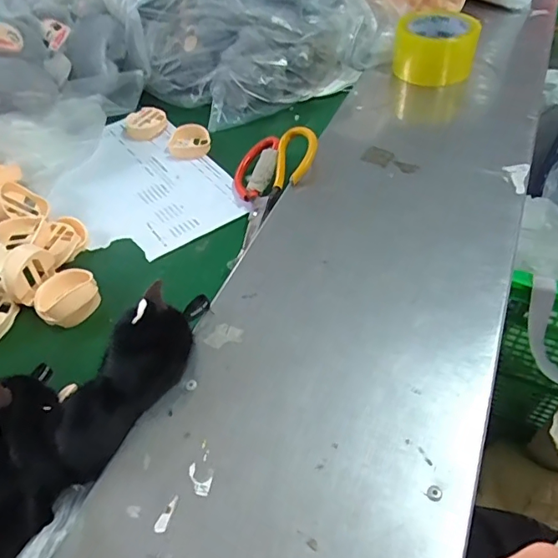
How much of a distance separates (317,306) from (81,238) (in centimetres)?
28.0

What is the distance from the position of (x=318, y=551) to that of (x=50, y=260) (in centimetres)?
36.8

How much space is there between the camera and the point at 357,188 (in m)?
0.525

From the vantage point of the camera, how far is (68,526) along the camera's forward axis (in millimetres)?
315

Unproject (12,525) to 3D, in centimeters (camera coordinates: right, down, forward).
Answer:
(-16.7, 15.4, 30.8)

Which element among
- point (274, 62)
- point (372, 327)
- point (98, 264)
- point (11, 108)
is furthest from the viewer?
point (274, 62)

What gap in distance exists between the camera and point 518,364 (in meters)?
0.805

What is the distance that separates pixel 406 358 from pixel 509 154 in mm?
317

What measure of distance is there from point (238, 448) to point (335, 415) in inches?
2.91

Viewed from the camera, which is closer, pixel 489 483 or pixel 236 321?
pixel 236 321

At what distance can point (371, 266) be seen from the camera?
455mm

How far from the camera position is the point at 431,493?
0.322 meters

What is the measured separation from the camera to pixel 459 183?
530mm

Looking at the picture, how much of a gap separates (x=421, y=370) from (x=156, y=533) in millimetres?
221

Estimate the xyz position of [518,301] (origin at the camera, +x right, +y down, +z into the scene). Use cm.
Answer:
(33.7, 3.1, 69.5)

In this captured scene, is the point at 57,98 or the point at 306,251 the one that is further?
the point at 57,98

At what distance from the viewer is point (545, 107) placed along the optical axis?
1.054 metres

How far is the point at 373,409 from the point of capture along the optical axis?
0.365 m

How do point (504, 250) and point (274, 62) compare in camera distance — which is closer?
point (504, 250)

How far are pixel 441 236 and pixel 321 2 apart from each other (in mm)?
394

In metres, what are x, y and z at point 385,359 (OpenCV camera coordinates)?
(0.085, 0.064, 0.394)

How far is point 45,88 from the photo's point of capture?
634 mm

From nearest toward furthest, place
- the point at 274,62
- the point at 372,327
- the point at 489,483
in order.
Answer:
1. the point at 372,327
2. the point at 274,62
3. the point at 489,483
